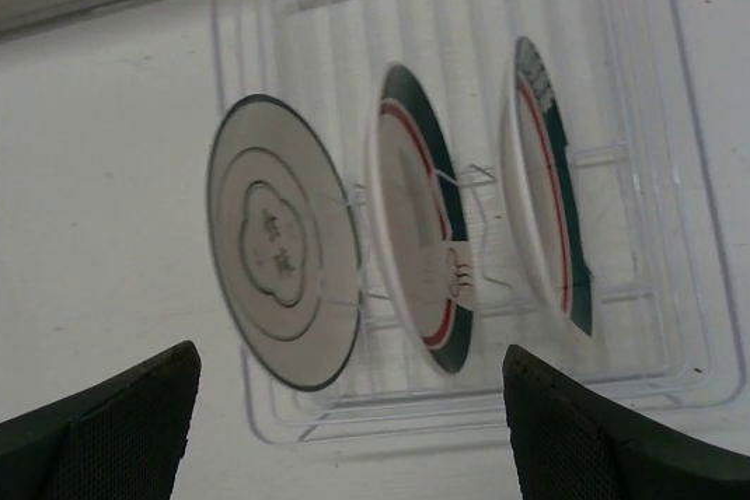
i need the depth for the dish rack at <310, 28> Seen from the camera, the dish rack at <310, 28> lies at a depth of 50.2 centimeters.
In the approach direction, what's the distance between the fingertips and the plate at <282, 226>? For the fingertips to be even with the plate at <282, 226>, the arm must advance 20.2 centimeters.
Is the gripper to the left of the dish rack at <310, 28> in the image? Answer yes or no. no
Sideways, where's the plate at <282, 226> compared to the fingertips? The lateral shift required before the jaws line up with the plate at <282, 226> is 5.8 centimeters to the left.
